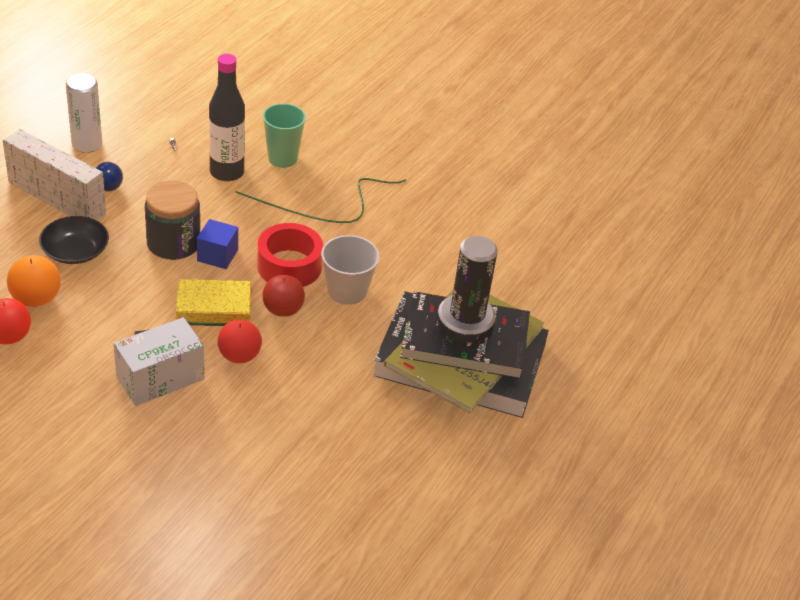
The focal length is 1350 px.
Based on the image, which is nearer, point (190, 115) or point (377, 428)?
point (377, 428)

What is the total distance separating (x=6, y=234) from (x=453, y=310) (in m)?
0.75

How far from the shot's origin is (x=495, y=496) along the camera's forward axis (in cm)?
188.0

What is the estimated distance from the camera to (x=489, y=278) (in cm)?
191.0

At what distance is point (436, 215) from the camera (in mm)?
2300

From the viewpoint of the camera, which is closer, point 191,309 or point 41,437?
point 41,437

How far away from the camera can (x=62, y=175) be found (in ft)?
7.09

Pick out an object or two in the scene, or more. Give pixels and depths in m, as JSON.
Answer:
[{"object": "box", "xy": [159, 361], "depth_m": 1.905}, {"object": "bottle", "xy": [227, 124], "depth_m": 2.230}]

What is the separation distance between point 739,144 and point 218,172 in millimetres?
975

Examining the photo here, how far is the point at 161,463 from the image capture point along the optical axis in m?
1.87

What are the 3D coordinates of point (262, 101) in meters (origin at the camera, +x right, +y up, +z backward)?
(-0.254, 0.367, -2.487)

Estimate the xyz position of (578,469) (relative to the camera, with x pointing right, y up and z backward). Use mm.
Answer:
(256, -243, -1928)

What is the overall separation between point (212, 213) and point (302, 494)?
602 mm

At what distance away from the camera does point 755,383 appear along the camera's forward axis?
208.2 cm

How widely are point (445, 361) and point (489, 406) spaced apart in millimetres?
95

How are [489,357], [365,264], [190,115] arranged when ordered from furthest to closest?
[190,115]
[365,264]
[489,357]

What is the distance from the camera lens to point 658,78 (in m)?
2.66

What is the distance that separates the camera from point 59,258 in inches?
83.99
